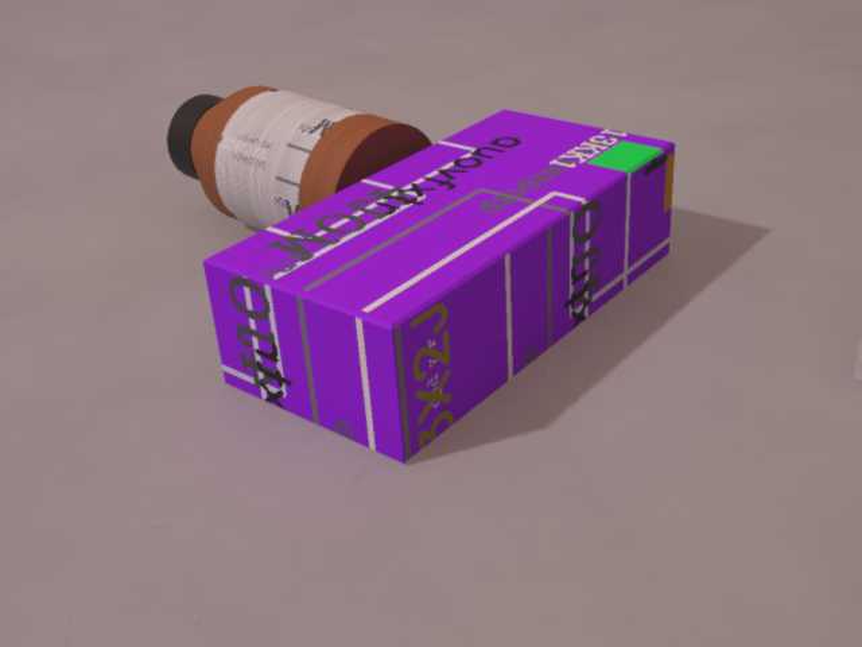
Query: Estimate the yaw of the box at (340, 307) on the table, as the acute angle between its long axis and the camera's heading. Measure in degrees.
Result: 41
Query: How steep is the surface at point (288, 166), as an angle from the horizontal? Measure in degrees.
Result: 58
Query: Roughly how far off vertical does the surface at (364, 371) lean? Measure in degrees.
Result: 0
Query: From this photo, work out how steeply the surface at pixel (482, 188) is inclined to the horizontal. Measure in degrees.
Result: 0
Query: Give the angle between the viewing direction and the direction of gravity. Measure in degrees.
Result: 60
